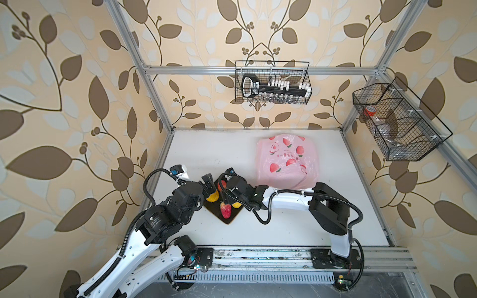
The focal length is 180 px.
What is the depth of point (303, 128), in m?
1.26
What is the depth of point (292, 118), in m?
1.21
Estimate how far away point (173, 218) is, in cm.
47.4
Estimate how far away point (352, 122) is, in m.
1.19
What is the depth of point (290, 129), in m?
1.24
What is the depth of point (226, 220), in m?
0.84
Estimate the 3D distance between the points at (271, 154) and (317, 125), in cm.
46.0
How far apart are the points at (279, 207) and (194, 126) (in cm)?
87.2
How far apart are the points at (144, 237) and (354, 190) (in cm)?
95.8
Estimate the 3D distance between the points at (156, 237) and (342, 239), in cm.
52.2
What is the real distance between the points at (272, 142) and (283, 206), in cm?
46.8
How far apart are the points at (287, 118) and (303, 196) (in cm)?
76.8
